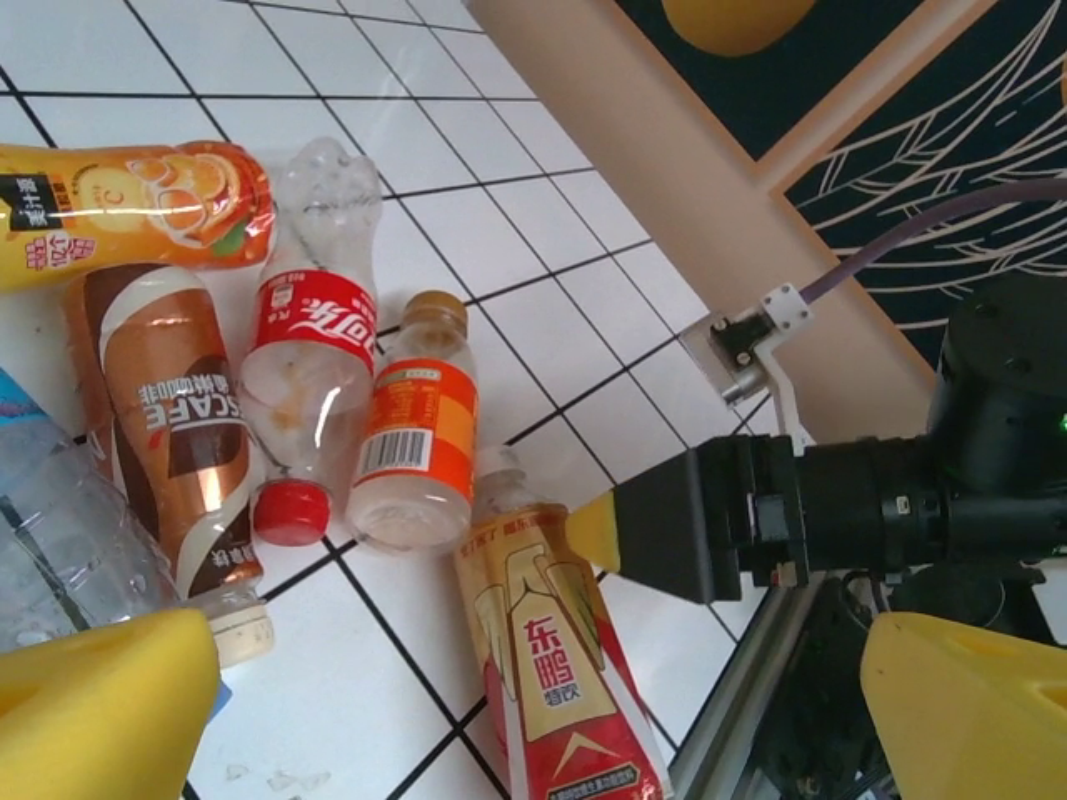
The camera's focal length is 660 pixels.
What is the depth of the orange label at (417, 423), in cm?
32.4
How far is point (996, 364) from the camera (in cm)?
21.4
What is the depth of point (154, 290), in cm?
26.6
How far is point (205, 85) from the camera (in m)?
0.434
